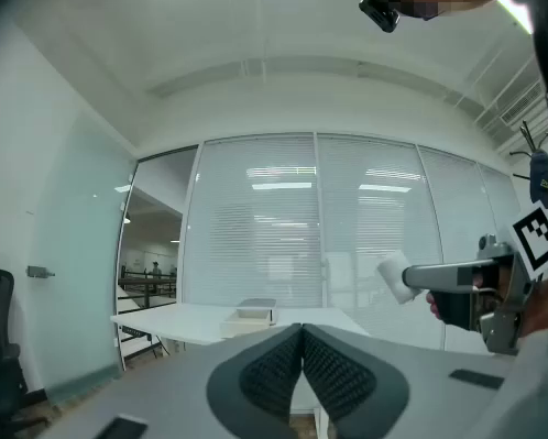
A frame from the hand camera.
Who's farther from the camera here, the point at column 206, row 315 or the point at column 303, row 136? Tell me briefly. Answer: Looks like the point at column 303, row 136.
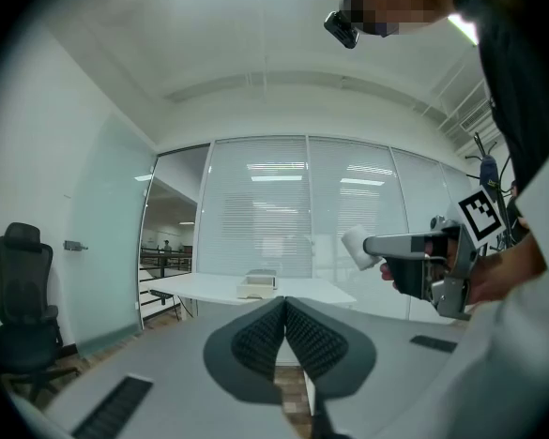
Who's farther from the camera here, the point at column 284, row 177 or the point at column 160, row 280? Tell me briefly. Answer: Looks like the point at column 284, row 177.
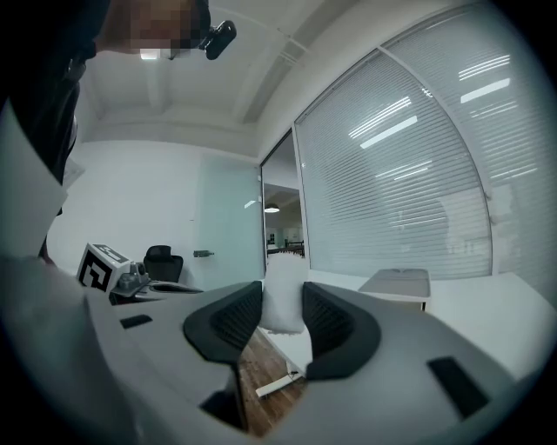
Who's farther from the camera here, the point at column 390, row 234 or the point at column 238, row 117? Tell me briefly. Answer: Looks like the point at column 238, row 117.
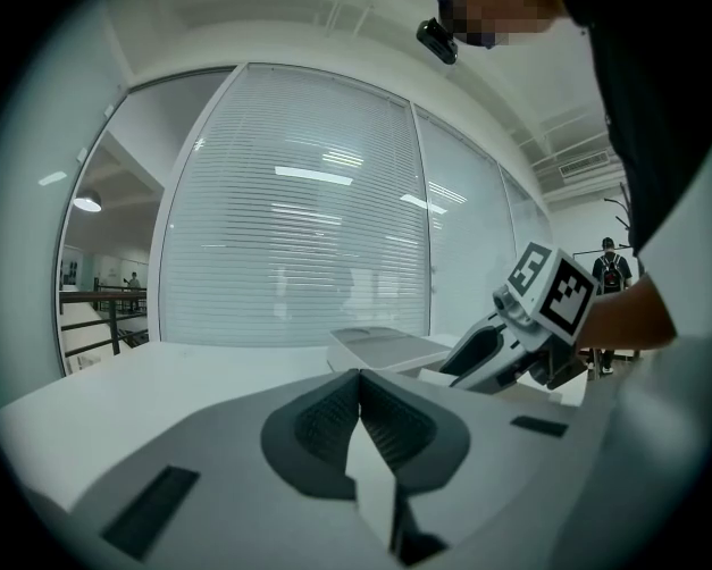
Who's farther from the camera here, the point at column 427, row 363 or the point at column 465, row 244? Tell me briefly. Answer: Looks like the point at column 465, row 244.
